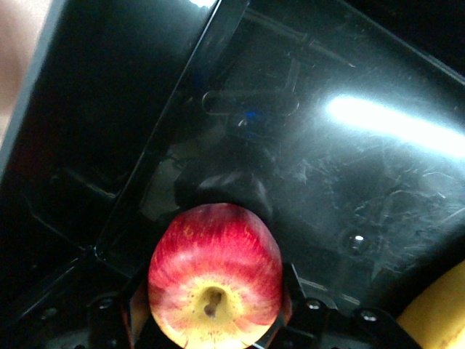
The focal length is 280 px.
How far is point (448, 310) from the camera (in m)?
0.161
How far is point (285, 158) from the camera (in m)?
0.174
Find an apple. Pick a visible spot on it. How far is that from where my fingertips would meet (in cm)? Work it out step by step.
Where the fingertips would meet: at (217, 284), depth ≈ 16.4 cm
Apple: at (215, 270), depth ≈ 12.3 cm
Forward = object depth - fingertip depth = 12.3 - 16.4 = -4.1 cm
Right of the fingertips ≈ 0.2 cm
Down from the fingertips ≈ -2.2 cm
Total distance = √(forward² + right² + down²) = √((-4.1)² + 0.2² + (-2.2)²) = 4.7 cm
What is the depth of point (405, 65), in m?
0.156
